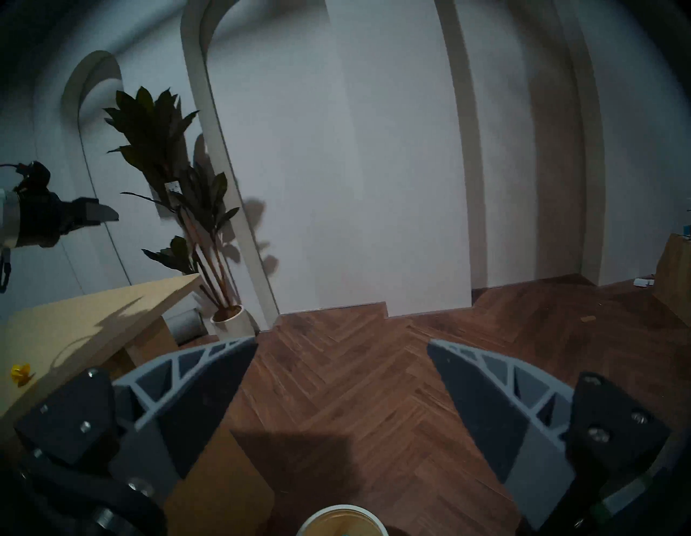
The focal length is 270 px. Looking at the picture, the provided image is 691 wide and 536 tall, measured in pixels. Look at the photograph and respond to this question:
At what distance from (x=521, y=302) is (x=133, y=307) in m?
1.68

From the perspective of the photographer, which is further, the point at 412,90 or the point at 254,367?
the point at 254,367

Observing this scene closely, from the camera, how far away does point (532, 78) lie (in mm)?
1151

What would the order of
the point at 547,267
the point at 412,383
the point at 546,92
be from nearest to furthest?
1. the point at 412,383
2. the point at 546,92
3. the point at 547,267

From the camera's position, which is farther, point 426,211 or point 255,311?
point 255,311

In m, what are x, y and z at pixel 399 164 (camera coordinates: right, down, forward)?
(0.280, -0.506, 1.258)

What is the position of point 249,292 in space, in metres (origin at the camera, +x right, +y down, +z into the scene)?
(-0.593, 0.155, 1.666)

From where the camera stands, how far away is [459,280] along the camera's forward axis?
4.693ft

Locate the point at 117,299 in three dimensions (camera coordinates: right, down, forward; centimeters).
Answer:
(-46.7, 6.5, 48.8)

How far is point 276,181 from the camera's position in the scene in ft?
5.16

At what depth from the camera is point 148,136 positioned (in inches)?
43.63

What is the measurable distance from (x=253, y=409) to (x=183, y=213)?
1.09 metres

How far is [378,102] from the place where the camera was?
3.824 feet

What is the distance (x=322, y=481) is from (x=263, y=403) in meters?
0.48

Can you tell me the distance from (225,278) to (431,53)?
1.66 m

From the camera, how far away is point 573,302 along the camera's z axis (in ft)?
4.11

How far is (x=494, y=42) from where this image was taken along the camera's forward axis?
1.12 metres

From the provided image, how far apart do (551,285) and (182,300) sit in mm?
2621

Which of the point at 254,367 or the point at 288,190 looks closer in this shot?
the point at 254,367

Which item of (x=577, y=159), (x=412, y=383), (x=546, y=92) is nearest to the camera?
(x=412, y=383)

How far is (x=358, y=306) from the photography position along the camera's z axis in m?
1.77

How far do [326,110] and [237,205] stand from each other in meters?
0.77

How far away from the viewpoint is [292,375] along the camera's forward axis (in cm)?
127.6
